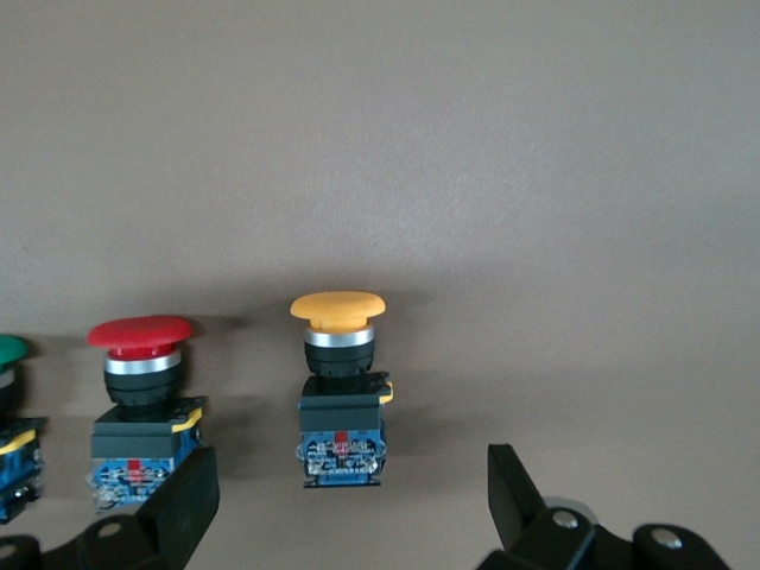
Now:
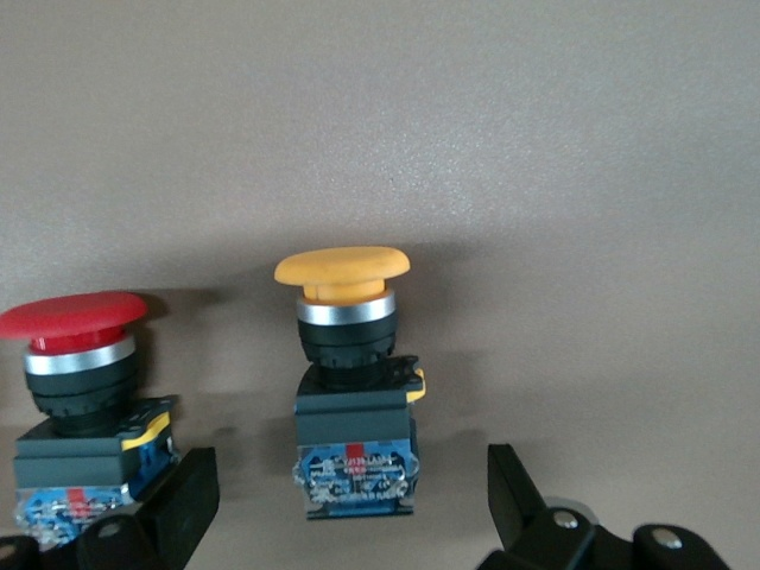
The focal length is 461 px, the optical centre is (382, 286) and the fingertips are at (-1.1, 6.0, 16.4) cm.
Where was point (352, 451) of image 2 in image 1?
[339, 437]
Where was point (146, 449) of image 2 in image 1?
[185, 434]
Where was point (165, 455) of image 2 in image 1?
[194, 442]
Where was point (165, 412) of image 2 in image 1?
[199, 407]
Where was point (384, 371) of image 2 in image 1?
[364, 381]
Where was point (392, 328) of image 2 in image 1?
[371, 351]
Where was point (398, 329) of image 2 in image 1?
[375, 350]
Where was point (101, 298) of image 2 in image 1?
[158, 321]
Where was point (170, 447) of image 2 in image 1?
[198, 436]
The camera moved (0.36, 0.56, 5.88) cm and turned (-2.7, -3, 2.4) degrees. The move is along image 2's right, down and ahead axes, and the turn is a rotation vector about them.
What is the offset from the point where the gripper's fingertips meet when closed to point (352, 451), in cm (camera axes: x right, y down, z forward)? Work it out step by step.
Match in image 1: (339, 437)
Lens distortion: small
With the camera's turn undone = (339, 437) rotated by (2.7, 3, -2.4) degrees = (369, 414)
Shift in y = 414 - 451 = -37 px
Pixels from centre = 414 - 286 = 128 px
Depth = (focal length × move down - pixels from centre × move ahead) / shift = (461 × 0.56 - 128 × 5.88) / (-37) = (258.16 - 752.64) / (-37) = -494.48 / (-37) = 13.4 cm
Right of the camera = (x - centre x) × depth / focal length = (352 - 382) × 13.4 / 461 = -0.9 cm
Down from the camera = (y - centre y) × depth / focal length = (451 - 286) × 13.4 / 461 = 4.8 cm
Offset = (right, down, depth) - fingertips = (-0.9, 4.8, 13.4) - (-1.1, 6.0, 16.4) = (0.2, -1.2, -3.0) cm
Would closing now pinch that exact spot? maybe
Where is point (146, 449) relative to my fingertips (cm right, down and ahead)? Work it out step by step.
Match in image 1: (185, 434)
Lens distortion: small
With the camera's turn undone = (185, 434) rotated by (2.7, 3, -2.4) degrees = (221, 415)
Shift in x = 221 - 146 = 75 px
Pixels from centre = 221 - 382 = -161 px
Depth = (focal length × move right - pixels from centre × move ahead) / shift = (461 × 0.36 - (-161) × 5.88) / 75 = (165.96 - (-946.68)) / 75 = 1112.64 / 75 = 14.8 cm
Right of the camera = (x - centre x) × depth / focal length = (146 - 382) × 14.8 / 461 = -7.6 cm
Down from the camera = (y - centre y) × depth / focal length = (449 - 286) × 14.8 / 461 = 5.2 cm
Offset = (right, down, depth) - fingertips = (-7.6, 5.2, 14.8) - (-1.1, 6.0, 16.4) = (-6.5, -0.8, -1.6) cm
Would closing now pinch that exact spot? no
